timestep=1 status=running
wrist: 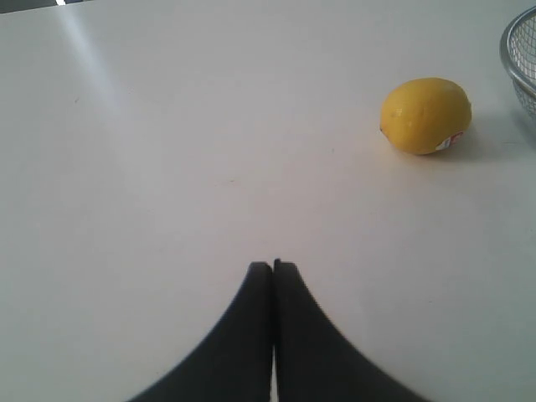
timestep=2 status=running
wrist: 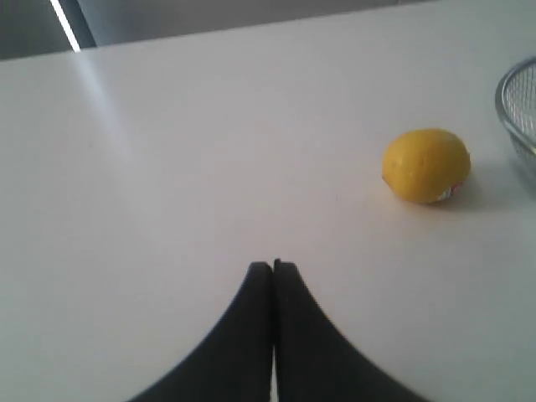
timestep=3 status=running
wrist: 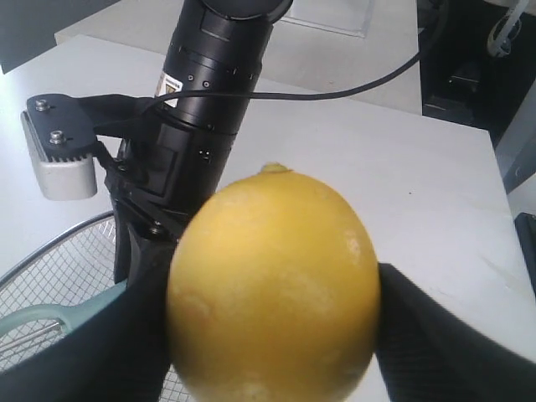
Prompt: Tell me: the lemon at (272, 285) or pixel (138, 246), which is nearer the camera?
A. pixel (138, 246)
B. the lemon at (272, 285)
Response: B

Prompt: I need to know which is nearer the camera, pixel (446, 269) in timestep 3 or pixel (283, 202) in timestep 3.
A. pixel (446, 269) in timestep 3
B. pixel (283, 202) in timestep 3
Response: B

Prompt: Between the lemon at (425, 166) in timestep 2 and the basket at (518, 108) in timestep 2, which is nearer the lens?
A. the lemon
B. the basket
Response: A

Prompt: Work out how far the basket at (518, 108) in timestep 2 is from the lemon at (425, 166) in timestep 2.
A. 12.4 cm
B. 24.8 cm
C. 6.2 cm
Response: A

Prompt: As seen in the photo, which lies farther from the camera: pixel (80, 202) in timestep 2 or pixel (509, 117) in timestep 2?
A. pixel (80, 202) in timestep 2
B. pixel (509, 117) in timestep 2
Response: A

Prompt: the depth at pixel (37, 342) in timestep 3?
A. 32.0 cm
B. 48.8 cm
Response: A

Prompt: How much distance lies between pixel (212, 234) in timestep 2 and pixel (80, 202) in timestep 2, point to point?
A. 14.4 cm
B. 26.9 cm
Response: A

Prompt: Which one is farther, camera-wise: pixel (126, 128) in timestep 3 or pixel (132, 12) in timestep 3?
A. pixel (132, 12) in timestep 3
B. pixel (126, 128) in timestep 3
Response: A

